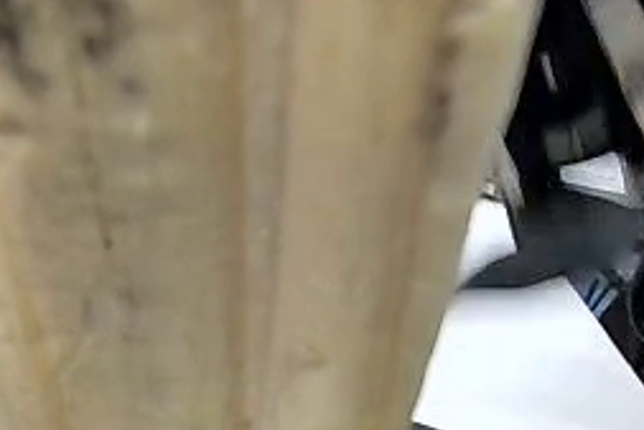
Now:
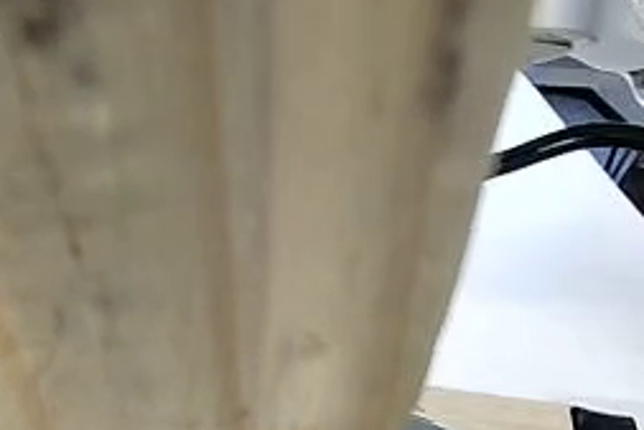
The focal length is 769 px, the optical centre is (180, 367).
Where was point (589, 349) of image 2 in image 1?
out of view
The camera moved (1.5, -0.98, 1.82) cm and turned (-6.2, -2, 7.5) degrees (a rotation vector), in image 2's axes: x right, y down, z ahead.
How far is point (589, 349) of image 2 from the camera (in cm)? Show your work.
In image 1: out of view, so can't triangulate
Depth by eye ≈ 37.6 cm
